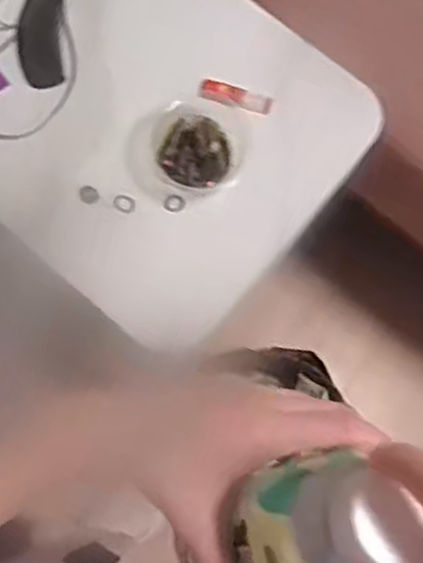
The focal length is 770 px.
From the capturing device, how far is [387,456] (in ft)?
1.04

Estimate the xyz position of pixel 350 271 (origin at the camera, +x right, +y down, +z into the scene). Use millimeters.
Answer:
(232, -20, 1350)

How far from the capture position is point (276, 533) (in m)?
0.34

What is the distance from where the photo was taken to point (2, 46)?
0.86 metres

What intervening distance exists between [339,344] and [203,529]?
1037 millimetres

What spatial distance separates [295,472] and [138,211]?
52.0 centimetres

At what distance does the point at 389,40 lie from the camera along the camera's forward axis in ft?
3.23

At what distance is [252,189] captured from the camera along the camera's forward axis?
0.83 m

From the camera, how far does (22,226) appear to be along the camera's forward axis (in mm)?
810

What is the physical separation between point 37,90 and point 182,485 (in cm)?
60.0

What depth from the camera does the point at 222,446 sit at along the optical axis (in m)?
0.38

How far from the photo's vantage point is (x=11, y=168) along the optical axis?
0.83m

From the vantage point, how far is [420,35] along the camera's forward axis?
3.225 feet

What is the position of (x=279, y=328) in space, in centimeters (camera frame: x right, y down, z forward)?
(11.8, 8.1, 140.5)

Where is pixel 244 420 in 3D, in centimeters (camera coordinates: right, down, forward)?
(1.5, 6.6, 38.0)

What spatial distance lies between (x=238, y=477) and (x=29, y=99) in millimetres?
603
